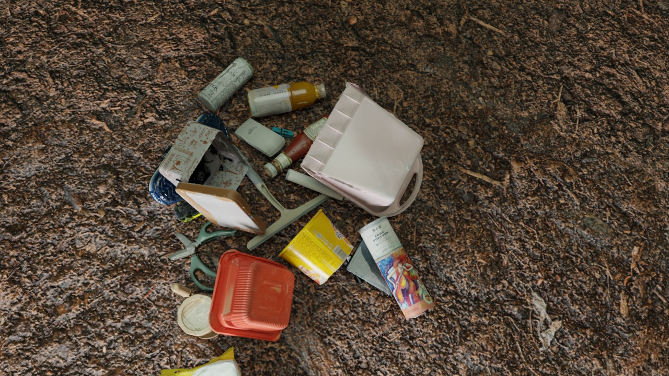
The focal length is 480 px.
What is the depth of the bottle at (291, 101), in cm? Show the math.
Endpoints: (249, 104), (325, 91)
Actual size ≈ 19.0 cm
Apparent size = √((325 - 249)² + (104 - 91)²) = 77 px
Distance from the camera = focal length · actual size / apparent size = 480 · 19.0 / 77 = 118.4 cm
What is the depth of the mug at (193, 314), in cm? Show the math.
Endpoints: (171, 284), (217, 335)
Actual size ≈ 14.1 cm
Apparent size = √((217 - 171)² + (335 - 284)²) = 69 px
Distance from the camera = focal length · actual size / apparent size = 480 · 14.1 / 69 = 98.1 cm
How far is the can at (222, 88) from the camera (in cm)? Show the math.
Endpoints: (204, 105), (248, 62)
Actual size ≈ 15.2 cm
Apparent size = √((248 - 204)² + (105 - 62)²) = 62 px
Distance from the camera = focal length · actual size / apparent size = 480 · 15.2 / 62 = 117.7 cm
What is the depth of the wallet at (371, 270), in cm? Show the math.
Endpoints: (360, 241), (391, 294)
Actual size ≈ 13.6 cm
Apparent size = √((391 - 360)² + (294 - 241)²) = 61 px
Distance from the camera = focal length · actual size / apparent size = 480 · 13.6 / 61 = 107.0 cm
